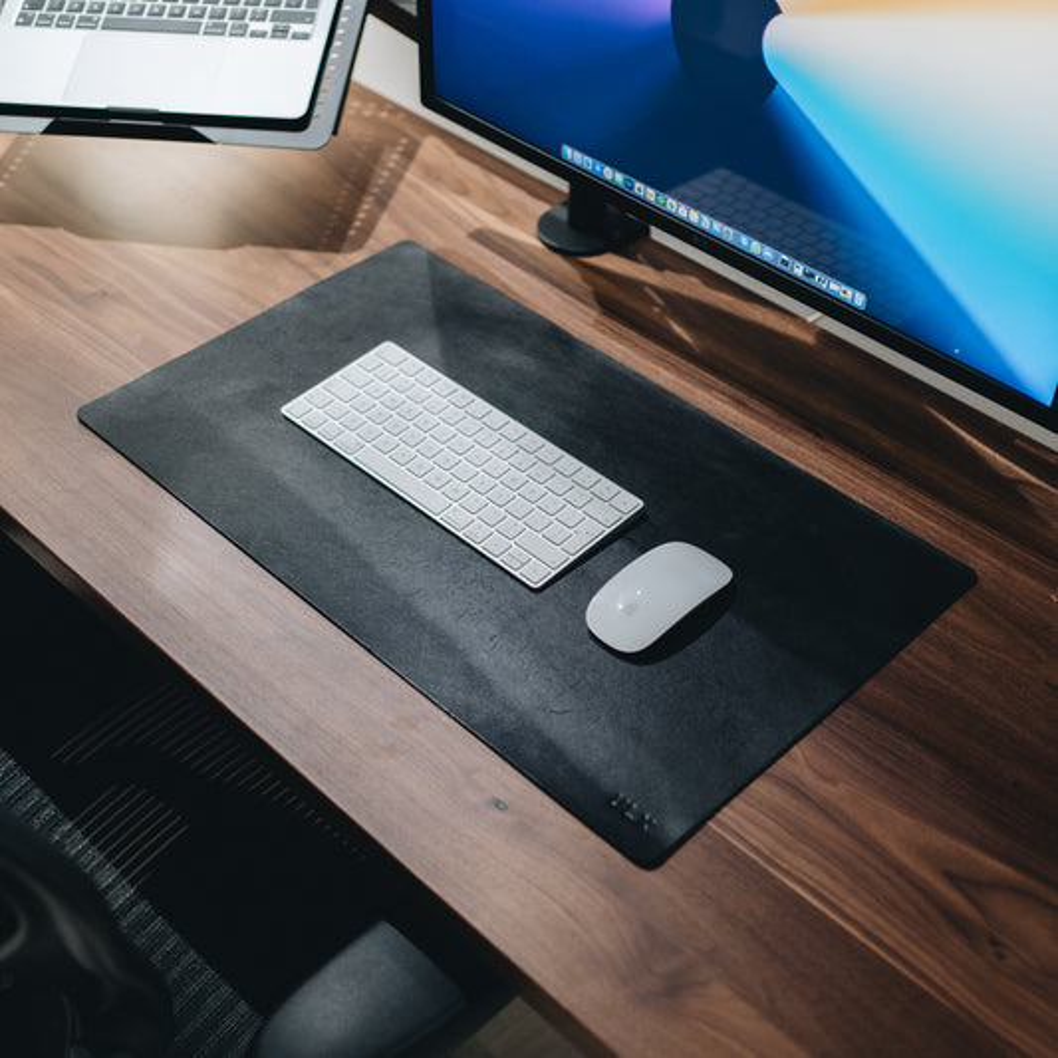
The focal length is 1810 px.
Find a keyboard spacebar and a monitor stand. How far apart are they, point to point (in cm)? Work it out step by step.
Keyboard spacebar: at (153, 24), depth ≈ 172.0 cm
Monitor stand: at (588, 225), depth ≈ 166.5 cm
Offset across the image ≈ 45.7 cm
Depth offset = 172.0 − 166.5 = 5.5 cm
Distance = √(offset across the image² + depth offset²) = √(45.7² + 5.5²) = 46.0 cm
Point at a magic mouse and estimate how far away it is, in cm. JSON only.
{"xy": [654, 596], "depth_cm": 135.3}
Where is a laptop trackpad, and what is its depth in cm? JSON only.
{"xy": [143, 74], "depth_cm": 169.3}
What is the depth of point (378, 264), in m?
1.645
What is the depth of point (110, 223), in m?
1.684
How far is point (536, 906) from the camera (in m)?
1.230
